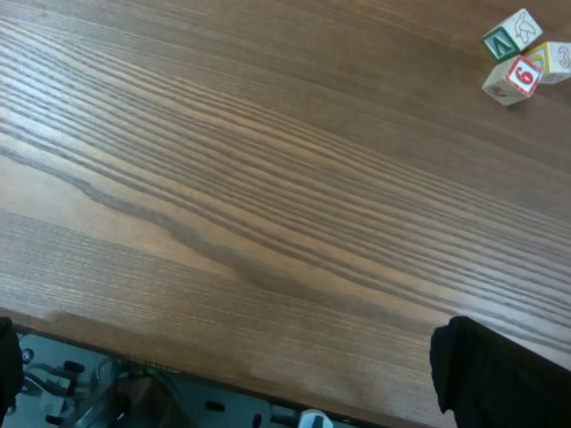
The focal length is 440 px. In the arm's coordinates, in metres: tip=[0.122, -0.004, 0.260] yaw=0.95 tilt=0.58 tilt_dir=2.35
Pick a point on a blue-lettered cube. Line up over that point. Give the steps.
Blue-lettered cube: pixel (509, 38)
Going straight down, the gripper lands at: (196, 264)
Error right in the image: about 0.276 m
Error up in the image: about 0.202 m
Image right, in the arm's axes = (cos(yaw), sin(yaw)) = (cos(0.95), sin(0.95)) = (0.582, 0.813)
Image up, in the arm's axes = (-sin(yaw), cos(yaw)) = (-0.813, 0.582)
Move = error right * image right + error up * image up = 0.276 * (0.582, 0.813) + 0.202 * (-0.813, 0.582) = (-0.004, 0.342) m
New position = tip + move = (0.122, -0.004) + (-0.004, 0.342) = (0.118, 0.338) m
Distance to move = sqrt((-0.004)^2 + 0.342^2) = 0.342 m
Already lined up (within 0.02 m)? 0.342 >= 0.02, so no
